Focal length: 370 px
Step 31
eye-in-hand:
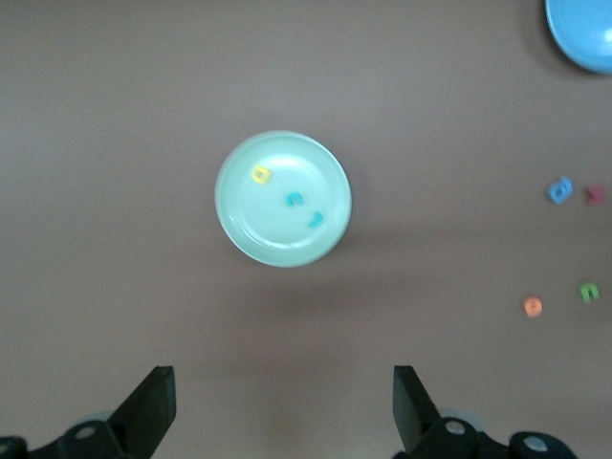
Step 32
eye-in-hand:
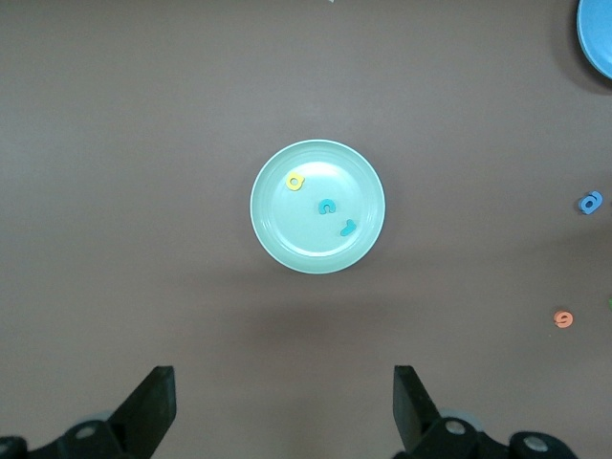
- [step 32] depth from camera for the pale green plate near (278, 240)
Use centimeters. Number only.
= 56.2
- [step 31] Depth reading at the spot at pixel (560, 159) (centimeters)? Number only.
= 54.3
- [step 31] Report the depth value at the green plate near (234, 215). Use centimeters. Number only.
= 56.0
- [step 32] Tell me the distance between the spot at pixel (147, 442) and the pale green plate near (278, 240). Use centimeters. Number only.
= 44.1
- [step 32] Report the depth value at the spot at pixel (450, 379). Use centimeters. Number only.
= 59.9
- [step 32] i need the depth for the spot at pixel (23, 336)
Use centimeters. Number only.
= 60.5
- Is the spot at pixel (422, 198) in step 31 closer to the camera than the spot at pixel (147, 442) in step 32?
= No
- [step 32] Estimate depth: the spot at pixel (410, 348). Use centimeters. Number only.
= 59.4
